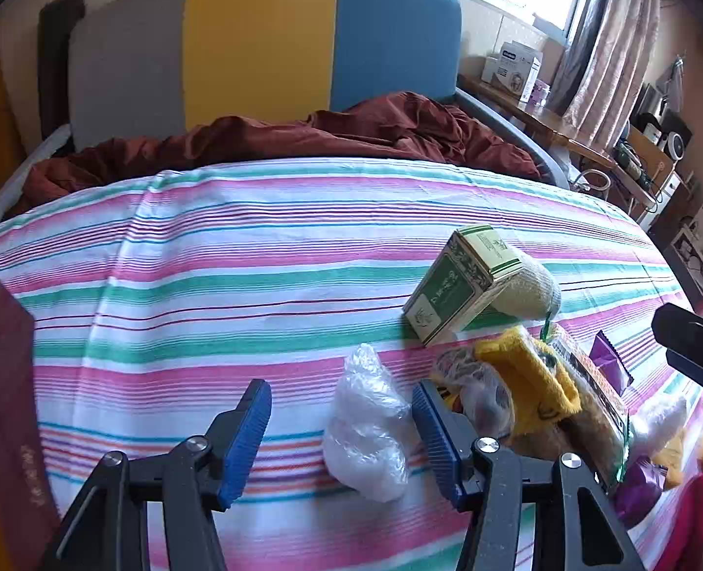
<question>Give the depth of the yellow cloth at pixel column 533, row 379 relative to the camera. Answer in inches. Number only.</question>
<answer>4.0</answer>
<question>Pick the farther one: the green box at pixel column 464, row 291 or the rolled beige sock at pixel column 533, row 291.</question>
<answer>rolled beige sock</answer>
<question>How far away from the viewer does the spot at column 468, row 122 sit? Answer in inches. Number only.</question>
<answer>20.5</answer>
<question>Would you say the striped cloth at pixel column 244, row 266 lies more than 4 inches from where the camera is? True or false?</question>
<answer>True.</answer>
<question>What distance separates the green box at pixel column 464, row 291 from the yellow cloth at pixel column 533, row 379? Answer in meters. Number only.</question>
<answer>0.054</answer>
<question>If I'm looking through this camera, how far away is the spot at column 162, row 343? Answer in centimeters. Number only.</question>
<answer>14.9</answer>
